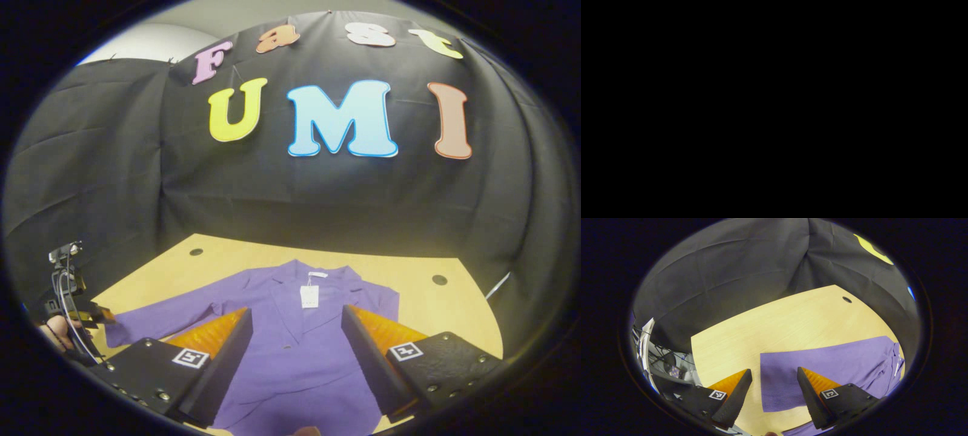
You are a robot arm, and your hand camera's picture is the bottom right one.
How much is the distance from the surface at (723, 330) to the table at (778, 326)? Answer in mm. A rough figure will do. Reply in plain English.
Somewhere around 149 mm.
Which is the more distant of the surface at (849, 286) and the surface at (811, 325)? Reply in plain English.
The surface at (849, 286) is deeper.
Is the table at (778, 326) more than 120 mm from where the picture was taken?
Yes
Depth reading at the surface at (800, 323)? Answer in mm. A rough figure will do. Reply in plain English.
Depth: 261 mm.
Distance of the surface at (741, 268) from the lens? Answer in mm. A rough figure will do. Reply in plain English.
I'd say 543 mm.
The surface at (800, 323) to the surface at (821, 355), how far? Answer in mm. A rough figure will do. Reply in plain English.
Close to 114 mm.
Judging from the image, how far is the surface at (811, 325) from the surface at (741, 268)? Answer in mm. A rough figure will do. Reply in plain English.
I'd say 661 mm.
